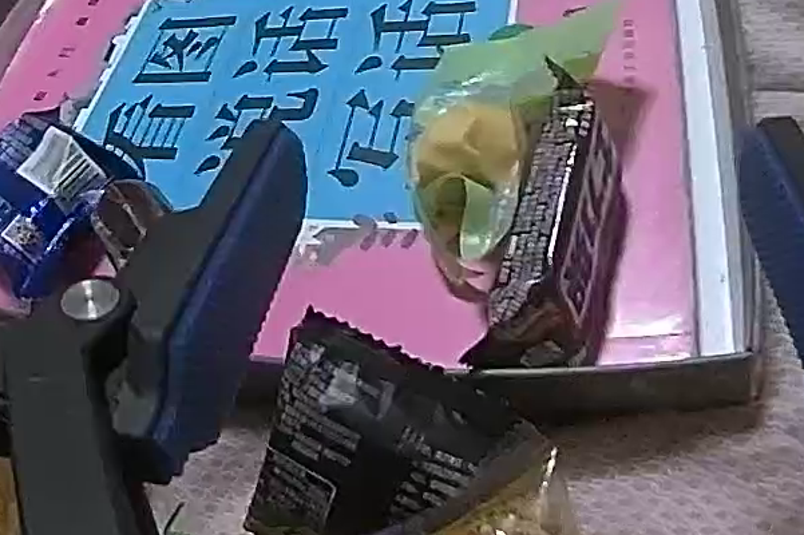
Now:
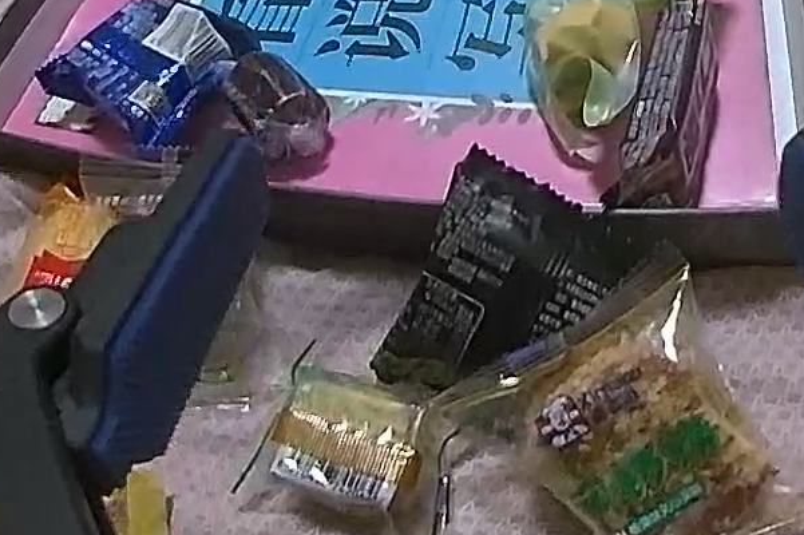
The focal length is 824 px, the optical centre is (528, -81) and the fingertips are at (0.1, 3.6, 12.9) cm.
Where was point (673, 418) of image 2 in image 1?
out of view
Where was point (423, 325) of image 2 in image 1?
[277, 500]
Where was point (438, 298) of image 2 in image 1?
[286, 475]
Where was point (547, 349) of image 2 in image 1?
[405, 534]
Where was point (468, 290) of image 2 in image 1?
[316, 468]
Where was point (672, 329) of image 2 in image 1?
[540, 519]
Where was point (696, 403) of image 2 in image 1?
out of view
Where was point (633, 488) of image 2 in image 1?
out of view
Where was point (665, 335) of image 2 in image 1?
[530, 527]
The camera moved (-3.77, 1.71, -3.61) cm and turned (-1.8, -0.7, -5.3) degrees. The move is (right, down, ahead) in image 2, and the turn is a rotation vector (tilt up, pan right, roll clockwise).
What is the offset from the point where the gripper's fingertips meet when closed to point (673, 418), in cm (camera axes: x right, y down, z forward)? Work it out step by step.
Match in image 1: out of view, so can't triangulate
Estimated depth ≈ 14.5 cm
Right of the camera ≈ 3.0 cm
Down from the camera ≈ 10.3 cm
Offset = (right, down, depth) - fingertips = (3.0, 10.3, 14.5) - (0.1, 3.6, 12.9) = (2.9, 6.7, 1.6) cm
Between the fingers? no
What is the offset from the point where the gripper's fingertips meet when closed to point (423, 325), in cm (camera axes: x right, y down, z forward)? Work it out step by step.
Match in image 1: (277, 500)
Lens distortion: too large to triangulate
Estimated depth ≈ 17.8 cm
Right of the camera ≈ -2.5 cm
Down from the camera ≈ 9.7 cm
Offset = (right, down, depth) - fingertips = (-2.5, 9.7, 17.8) - (0.1, 3.6, 12.9) = (-2.6, 6.1, 4.9) cm
Between the fingers? no
